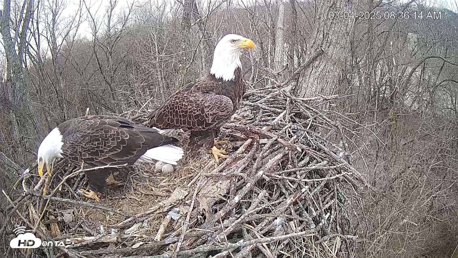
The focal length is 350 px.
the surface at (x=261, y=3) / the bending bald eagle @ (x=105, y=145) distance = 1.30 m.
distance the surface at (x=26, y=80) to the surface at (x=365, y=11) = 2.14 m.
closer one (the surface at (x=261, y=3), the surface at (x=26, y=80)) = The surface at (x=26, y=80).
